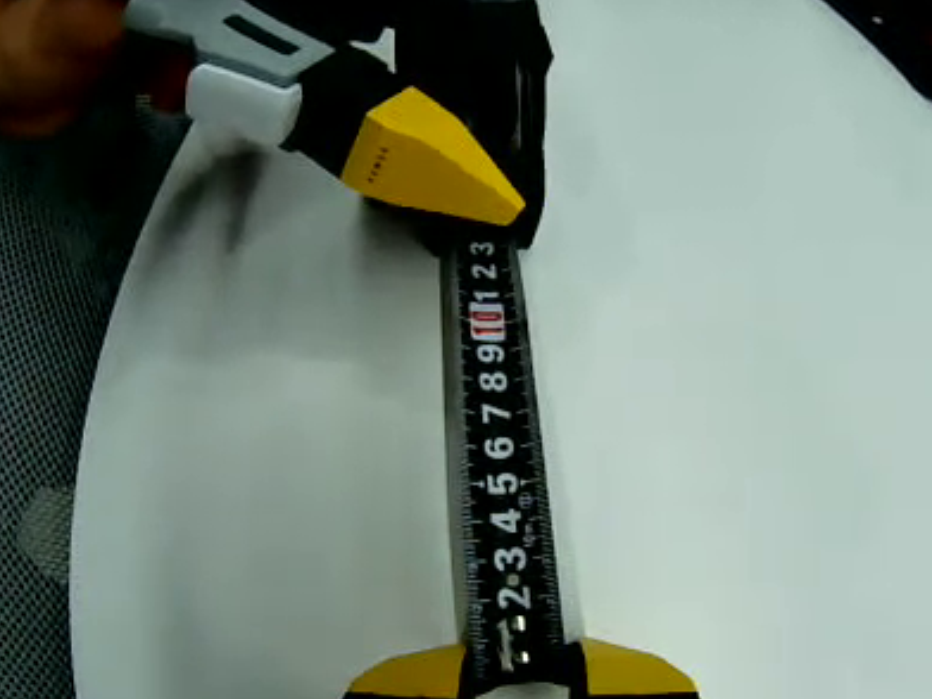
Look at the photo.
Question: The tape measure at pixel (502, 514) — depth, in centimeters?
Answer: 11.7 centimeters

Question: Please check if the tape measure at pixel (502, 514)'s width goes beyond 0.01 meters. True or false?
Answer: True

